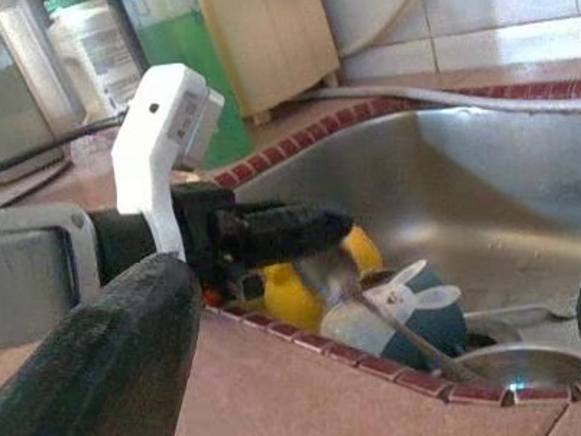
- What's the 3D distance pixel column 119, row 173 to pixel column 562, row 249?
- ~0.385 m
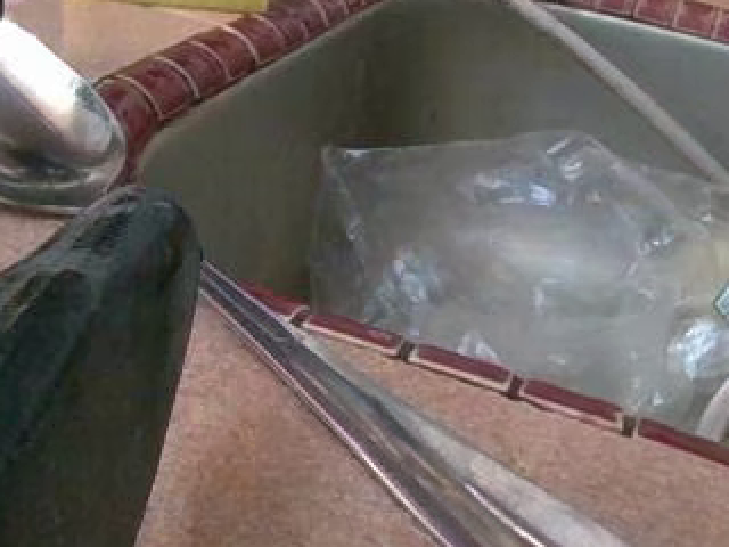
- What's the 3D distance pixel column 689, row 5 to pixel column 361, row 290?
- ~0.214 m
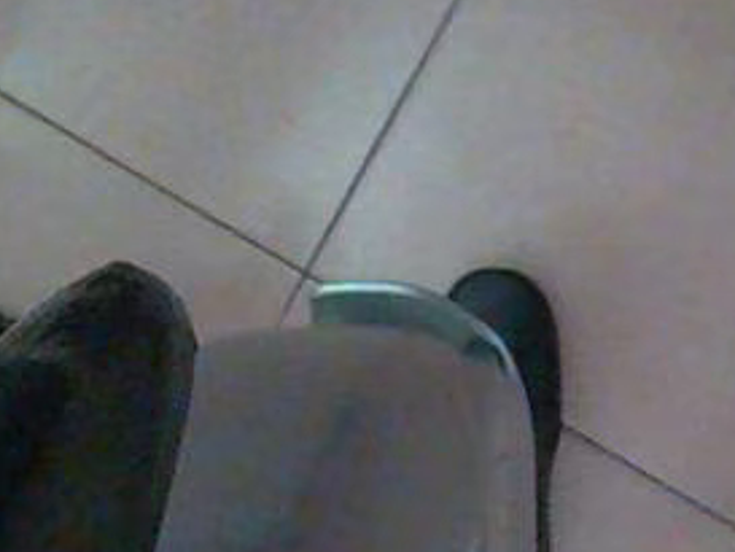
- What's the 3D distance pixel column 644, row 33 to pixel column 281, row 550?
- ~0.500 m
